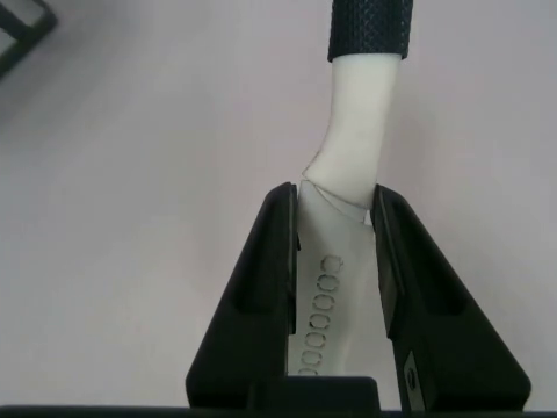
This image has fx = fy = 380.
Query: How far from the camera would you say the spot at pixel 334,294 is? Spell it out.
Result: Eleven centimetres
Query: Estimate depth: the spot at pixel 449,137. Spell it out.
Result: Twenty-three centimetres
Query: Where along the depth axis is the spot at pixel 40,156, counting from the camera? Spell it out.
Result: Twenty-five centimetres
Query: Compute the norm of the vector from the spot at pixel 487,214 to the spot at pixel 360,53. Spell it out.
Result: Seventeen centimetres
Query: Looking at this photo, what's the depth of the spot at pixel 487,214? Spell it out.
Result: Twenty-two centimetres
